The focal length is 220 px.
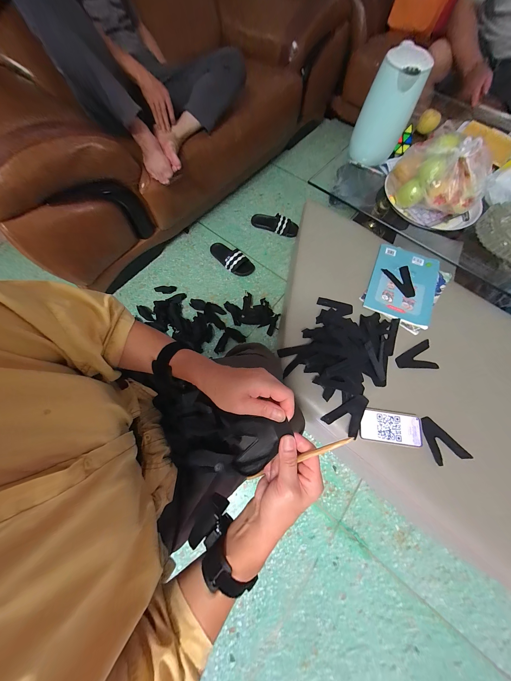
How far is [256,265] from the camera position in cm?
109.2

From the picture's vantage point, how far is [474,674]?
655mm

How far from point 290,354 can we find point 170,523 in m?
0.434

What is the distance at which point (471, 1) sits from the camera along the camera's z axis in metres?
0.883

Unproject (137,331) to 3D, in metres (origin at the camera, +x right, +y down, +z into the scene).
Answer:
(-0.174, -0.013, 0.319)

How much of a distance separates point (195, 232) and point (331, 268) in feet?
2.449

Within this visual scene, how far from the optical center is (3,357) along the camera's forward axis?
19.5 centimetres

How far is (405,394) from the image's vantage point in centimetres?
55.9

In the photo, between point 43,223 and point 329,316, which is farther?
point 43,223

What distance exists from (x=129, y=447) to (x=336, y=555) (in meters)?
0.865

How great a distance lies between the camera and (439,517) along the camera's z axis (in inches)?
25.46

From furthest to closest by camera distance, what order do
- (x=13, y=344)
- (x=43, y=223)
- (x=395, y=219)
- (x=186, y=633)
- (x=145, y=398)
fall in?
(x=395, y=219), (x=43, y=223), (x=145, y=398), (x=186, y=633), (x=13, y=344)

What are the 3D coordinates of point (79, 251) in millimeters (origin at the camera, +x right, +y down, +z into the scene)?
(-645, -326, 790)

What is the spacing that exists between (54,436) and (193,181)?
1.015 meters

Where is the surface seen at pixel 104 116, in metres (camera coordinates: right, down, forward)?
(-0.496, -0.737, 0.709)

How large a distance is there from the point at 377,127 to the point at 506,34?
3.115ft

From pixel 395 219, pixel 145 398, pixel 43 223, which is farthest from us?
pixel 395 219

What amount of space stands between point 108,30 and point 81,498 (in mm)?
1147

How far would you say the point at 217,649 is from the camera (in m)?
0.654

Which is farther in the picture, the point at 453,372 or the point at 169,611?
the point at 453,372

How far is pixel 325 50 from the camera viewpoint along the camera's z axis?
104.3 centimetres

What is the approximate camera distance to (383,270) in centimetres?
67.3

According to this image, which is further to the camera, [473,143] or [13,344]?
[473,143]
